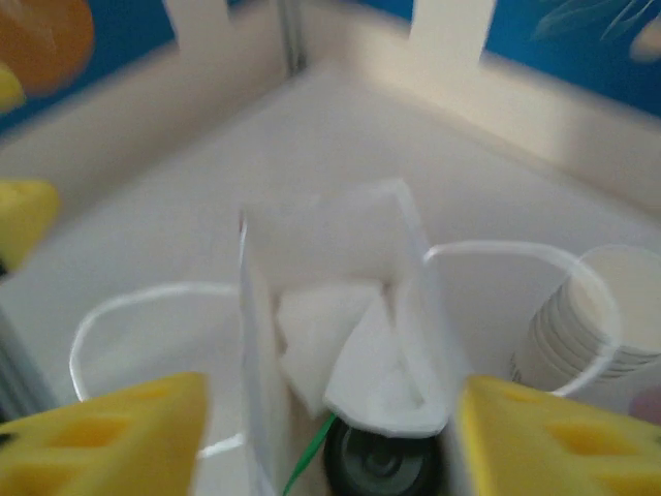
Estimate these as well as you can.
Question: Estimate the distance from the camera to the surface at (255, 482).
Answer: 7.7 inches

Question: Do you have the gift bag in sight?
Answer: yes

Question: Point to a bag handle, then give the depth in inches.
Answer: (496, 248), 21.7 inches

